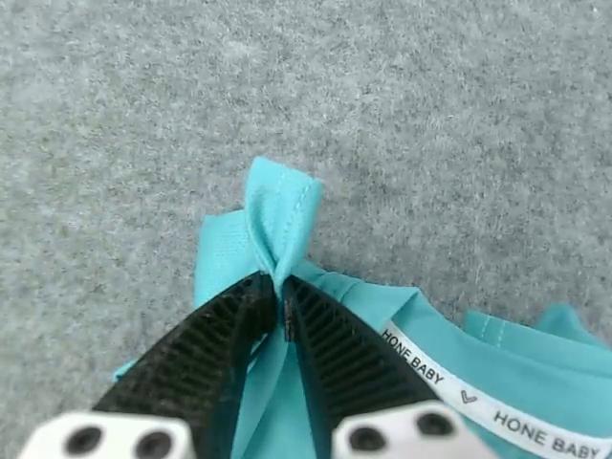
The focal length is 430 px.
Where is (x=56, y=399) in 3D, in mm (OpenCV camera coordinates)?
(-93, 68, 167)

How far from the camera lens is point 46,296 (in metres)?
0.172

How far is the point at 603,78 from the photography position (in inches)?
7.59

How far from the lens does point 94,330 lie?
0.171 m

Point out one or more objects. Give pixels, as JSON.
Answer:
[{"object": "teal shirt", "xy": [277, 214]}]

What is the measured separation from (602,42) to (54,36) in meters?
0.244

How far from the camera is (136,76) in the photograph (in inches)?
7.42

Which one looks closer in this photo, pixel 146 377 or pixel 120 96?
pixel 146 377

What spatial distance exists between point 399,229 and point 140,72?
130mm

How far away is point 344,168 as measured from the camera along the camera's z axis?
7.31 inches

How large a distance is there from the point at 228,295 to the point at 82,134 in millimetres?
112

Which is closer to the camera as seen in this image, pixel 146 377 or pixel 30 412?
pixel 146 377

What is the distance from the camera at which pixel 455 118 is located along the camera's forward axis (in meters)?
0.191

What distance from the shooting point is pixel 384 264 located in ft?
0.590

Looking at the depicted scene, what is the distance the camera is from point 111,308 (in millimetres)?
173

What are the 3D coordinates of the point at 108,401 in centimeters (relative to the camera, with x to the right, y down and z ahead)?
(-3.8, 3.5, 8.6)

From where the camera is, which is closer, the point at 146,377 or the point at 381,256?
the point at 146,377

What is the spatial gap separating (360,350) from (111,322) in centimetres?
11.4
